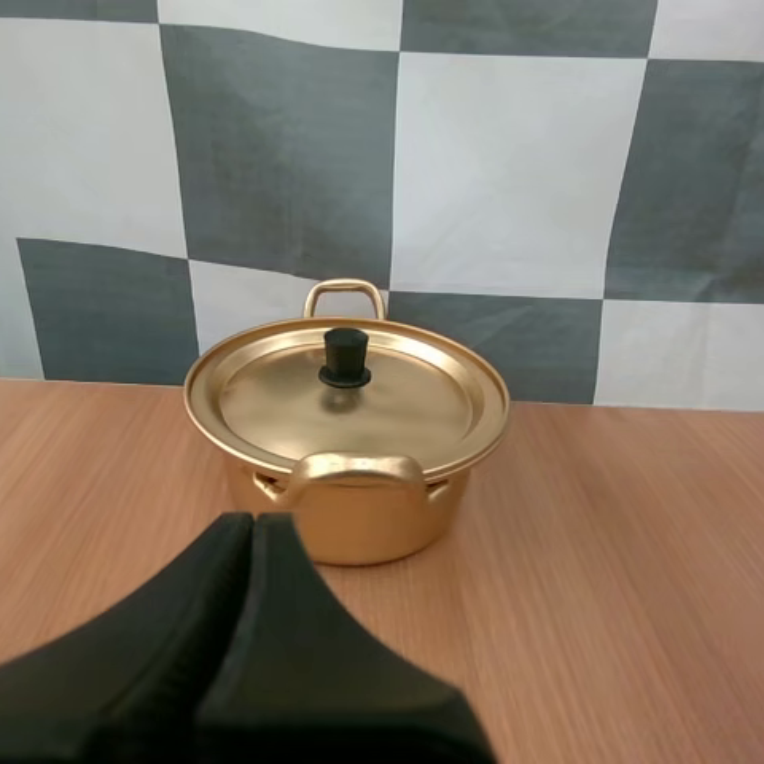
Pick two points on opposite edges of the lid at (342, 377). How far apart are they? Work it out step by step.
Actual span ≈ 17.2 cm
Opposite edges: (190, 373), (503, 383)
Span in the image = √((503 - 190)² + (383 - 373)²) = 313 px
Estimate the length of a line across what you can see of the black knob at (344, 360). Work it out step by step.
Actual span ≈ 3.2 cm
Opposite edges: (344, 328), (344, 387)
Span in the image = 387 - 328 = 59 px
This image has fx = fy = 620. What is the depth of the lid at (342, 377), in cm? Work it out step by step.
Depth = focal length · actual span / span in the image = 620 · 17.2 / 313 = 34.1 cm
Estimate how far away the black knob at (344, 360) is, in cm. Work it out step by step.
Depth = focal length · actual span / span in the image = 620 · 3.2 / 59 = 33.6 cm
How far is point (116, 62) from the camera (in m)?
0.415
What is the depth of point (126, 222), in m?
0.475
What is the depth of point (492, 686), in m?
0.255
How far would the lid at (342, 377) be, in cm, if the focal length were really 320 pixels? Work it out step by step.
Depth = focal length · actual span / span in the image = 320 · 17.2 / 313 = 17.6 cm
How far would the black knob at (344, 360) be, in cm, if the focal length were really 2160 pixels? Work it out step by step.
Depth = focal length · actual span / span in the image = 2160 · 3.2 / 59 = 117.2 cm
